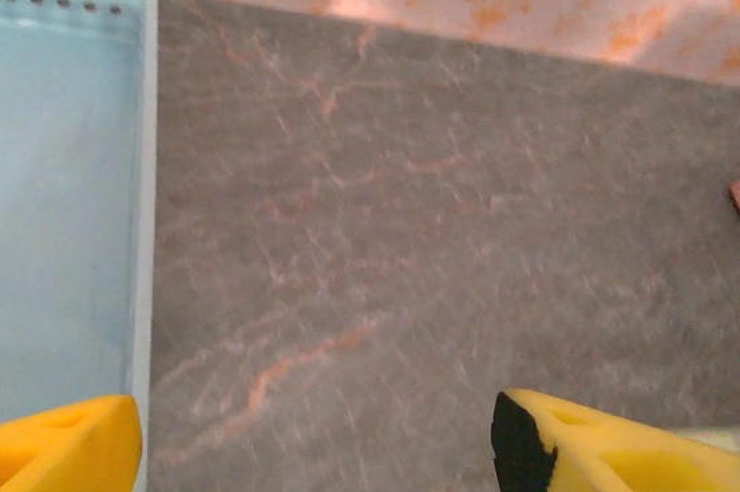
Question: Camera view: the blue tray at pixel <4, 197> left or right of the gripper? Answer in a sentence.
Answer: The blue tray at pixel <4, 197> lies to the gripper's left.

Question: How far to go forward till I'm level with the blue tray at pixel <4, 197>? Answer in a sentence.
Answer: Along the tool axis, the blue tray at pixel <4, 197> sits beyond the tool tip by 18.5 cm.

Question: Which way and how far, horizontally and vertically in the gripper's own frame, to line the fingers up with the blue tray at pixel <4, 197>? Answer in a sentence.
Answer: The gripper should go 16.4 cm to the left and 3.6 cm down.

